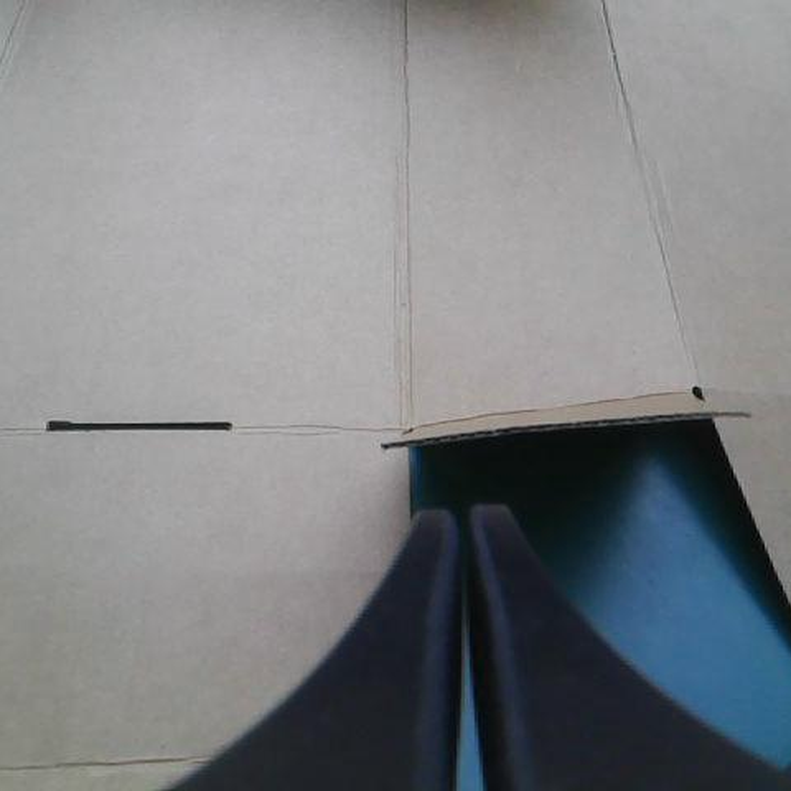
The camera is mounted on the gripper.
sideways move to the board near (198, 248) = Left 0.098 metres.
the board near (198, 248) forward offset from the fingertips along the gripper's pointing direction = 0.209 metres.
